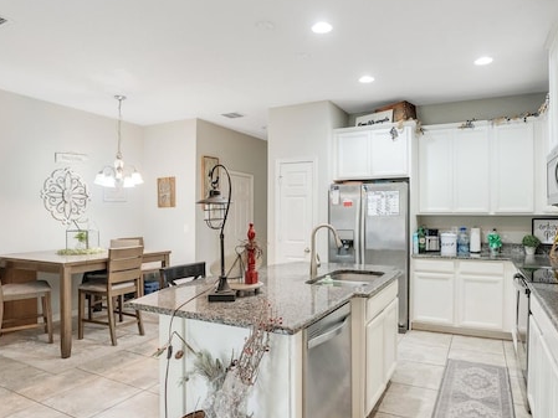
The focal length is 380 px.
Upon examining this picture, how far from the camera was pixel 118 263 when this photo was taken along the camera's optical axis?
13.5 ft

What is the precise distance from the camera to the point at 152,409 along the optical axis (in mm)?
2693

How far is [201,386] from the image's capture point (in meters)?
1.85

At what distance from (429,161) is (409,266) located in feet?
4.19

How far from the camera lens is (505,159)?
4.03m

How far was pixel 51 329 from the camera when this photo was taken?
414 cm

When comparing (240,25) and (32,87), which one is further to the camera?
(32,87)

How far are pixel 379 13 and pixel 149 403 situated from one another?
3.18 metres

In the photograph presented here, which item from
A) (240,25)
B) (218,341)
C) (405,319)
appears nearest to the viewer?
(218,341)

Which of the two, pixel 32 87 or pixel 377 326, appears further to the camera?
pixel 32 87

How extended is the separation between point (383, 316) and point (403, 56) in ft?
7.33

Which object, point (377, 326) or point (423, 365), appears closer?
point (377, 326)

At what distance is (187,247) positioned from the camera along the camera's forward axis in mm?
5691

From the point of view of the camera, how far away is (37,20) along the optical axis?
2.81m

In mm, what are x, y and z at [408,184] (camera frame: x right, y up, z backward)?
(1462, 279, -4203)

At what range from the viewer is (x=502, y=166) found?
4045 millimetres

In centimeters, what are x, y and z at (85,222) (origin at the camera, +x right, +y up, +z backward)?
(-257, -18, -529)

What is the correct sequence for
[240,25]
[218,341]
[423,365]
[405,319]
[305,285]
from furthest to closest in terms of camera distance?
[405,319]
[423,365]
[240,25]
[305,285]
[218,341]

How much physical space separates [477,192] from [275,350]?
3511 millimetres

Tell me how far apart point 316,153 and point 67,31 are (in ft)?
8.95

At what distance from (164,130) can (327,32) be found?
371cm

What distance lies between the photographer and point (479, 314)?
393 cm

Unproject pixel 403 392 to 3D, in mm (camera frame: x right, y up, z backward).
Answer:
(936, -1377, -2813)
